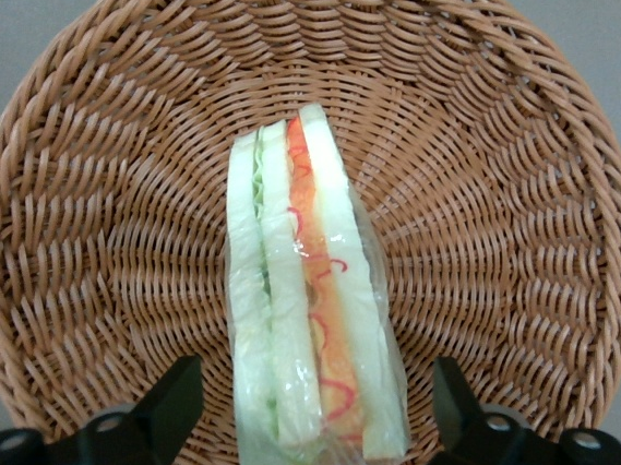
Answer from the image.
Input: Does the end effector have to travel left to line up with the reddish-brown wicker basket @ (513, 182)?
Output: no
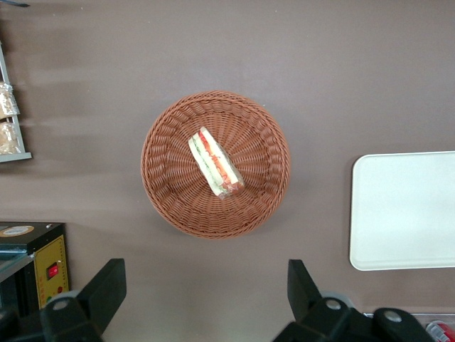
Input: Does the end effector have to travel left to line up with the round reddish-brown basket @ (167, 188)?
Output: yes
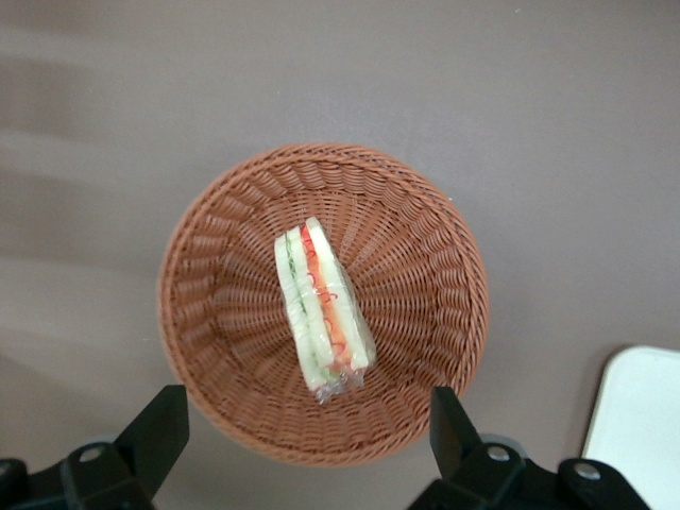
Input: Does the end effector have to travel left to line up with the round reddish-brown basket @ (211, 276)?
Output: yes
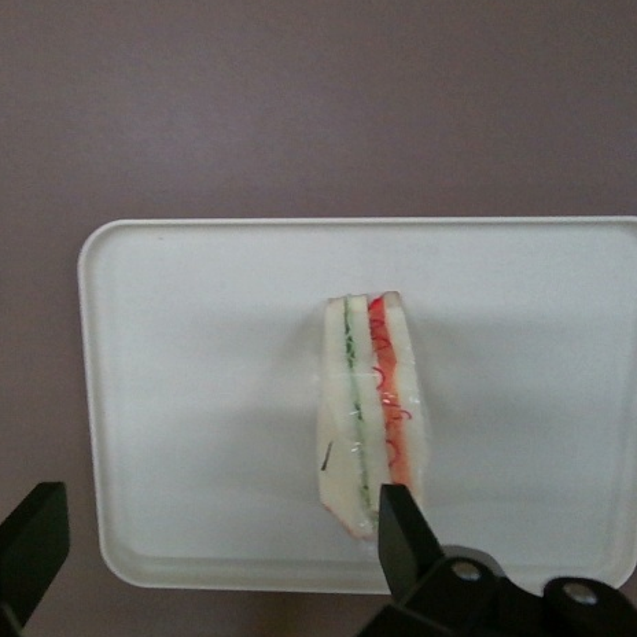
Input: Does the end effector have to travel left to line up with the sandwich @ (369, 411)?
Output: no
